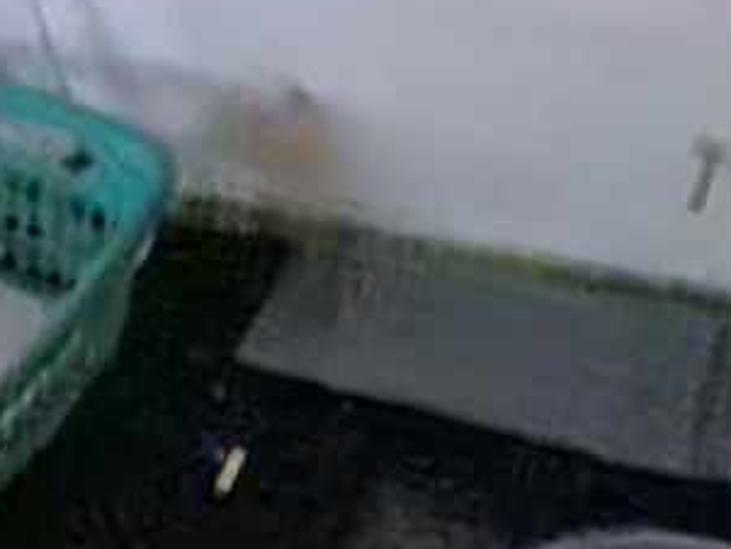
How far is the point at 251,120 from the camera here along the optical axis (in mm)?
618

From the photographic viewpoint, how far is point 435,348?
0.628m

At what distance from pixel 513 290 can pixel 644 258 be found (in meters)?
0.044

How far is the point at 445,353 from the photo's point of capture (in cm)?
62.8

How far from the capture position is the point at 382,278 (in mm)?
630

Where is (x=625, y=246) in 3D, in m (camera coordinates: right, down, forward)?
(0.083, -0.009, 0.615)

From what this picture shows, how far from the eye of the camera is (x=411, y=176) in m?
0.624

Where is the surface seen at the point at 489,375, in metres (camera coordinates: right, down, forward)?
(0.040, 0.033, 0.627)

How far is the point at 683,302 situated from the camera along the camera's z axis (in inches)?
24.48

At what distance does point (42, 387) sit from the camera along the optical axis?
0.526 meters

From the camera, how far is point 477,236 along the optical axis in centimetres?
62.7

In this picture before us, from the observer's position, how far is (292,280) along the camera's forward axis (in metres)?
0.626

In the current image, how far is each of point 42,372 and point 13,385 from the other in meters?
0.013

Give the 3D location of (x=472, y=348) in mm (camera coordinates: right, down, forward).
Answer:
(35, 25, 629)
